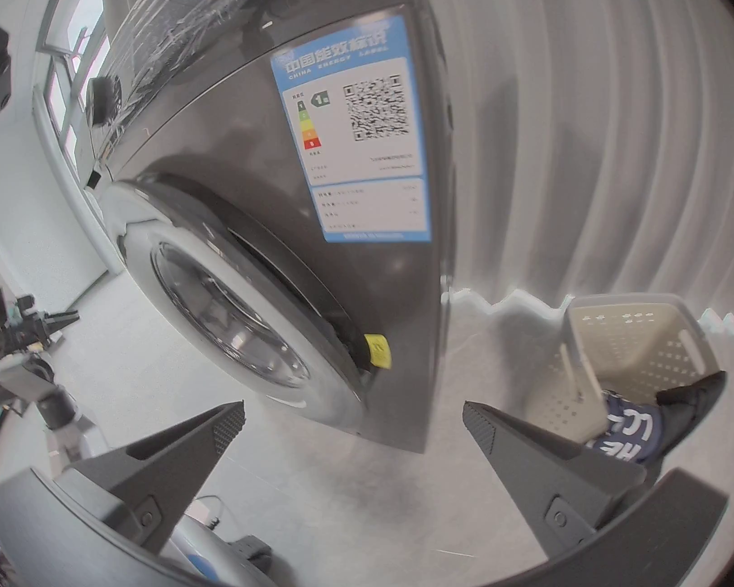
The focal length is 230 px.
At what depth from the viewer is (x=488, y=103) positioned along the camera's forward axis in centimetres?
44.0

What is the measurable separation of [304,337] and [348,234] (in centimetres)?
7.5

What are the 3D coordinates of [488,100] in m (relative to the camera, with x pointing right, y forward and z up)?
(0.307, 0.437, 0.465)

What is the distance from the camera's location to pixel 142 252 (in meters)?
0.248

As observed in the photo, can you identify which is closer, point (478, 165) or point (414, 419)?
point (414, 419)

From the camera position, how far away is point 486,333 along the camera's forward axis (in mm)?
760

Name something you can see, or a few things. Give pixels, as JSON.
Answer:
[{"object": "laundry basket", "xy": [635, 355]}]

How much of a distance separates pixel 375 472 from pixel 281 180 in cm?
65.2

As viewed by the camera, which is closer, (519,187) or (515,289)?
(519,187)

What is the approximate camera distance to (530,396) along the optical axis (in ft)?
1.766

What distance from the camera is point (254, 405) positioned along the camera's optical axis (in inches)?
27.37

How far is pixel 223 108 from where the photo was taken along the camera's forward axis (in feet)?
0.321

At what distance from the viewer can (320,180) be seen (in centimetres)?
11.9

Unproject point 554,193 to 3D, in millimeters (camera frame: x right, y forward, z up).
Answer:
(550, 547, 284)

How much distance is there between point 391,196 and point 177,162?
0.567ft

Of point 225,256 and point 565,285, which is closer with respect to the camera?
point 225,256

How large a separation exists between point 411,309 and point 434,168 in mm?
96

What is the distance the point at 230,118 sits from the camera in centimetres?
10.3
